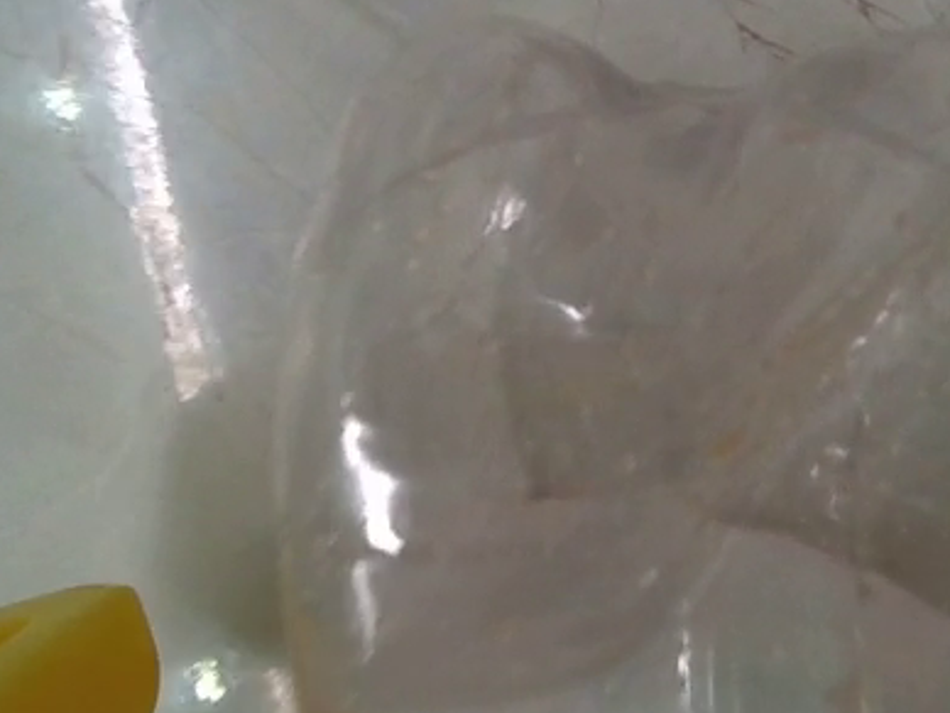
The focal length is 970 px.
Up or down in image to aim the fingers at the bottle located at (730, 412):
up
the bottle located at (730, 412) left-right relation to gripper:
right
forward fingertip travel left to the bottle located at (730, 412):
0.5 in
